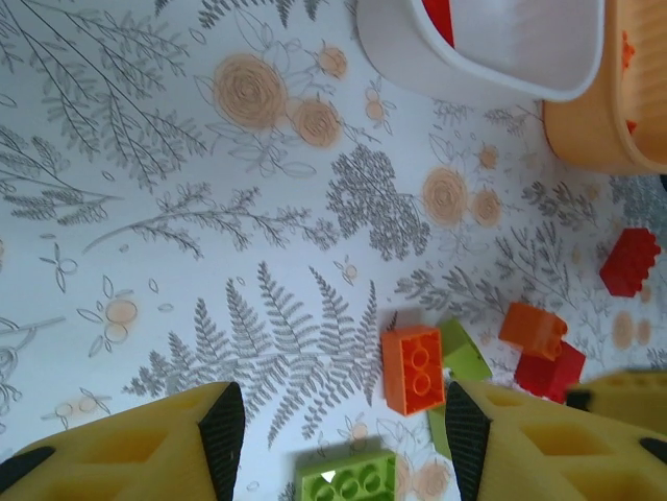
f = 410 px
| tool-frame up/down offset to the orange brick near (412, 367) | Down: 10 centimeters. |
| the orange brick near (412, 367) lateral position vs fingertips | Right: 4 centimeters. |
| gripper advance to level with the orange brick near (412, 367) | 12 centimeters. |
